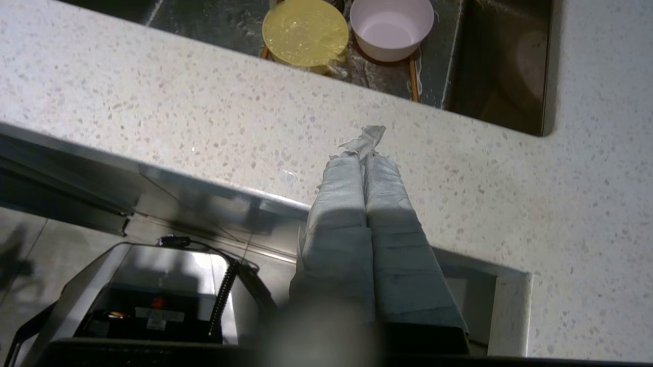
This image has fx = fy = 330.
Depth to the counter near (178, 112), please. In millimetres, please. 224 mm.
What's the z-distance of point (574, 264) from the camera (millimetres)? 213 mm.
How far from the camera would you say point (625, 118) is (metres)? 0.248 m.
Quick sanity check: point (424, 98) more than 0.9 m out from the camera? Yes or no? No.
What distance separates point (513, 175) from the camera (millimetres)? 230 mm.
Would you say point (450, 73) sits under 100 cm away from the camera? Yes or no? Yes.
